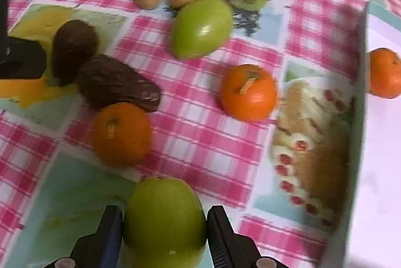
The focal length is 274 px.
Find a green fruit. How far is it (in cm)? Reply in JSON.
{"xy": [164, 238], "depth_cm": 9.8}
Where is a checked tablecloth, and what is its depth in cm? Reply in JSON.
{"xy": [199, 140], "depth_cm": 16.7}
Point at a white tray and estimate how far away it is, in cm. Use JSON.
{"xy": [357, 127], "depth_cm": 14.0}
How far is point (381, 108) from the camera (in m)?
0.160
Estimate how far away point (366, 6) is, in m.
0.168
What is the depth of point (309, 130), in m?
0.164
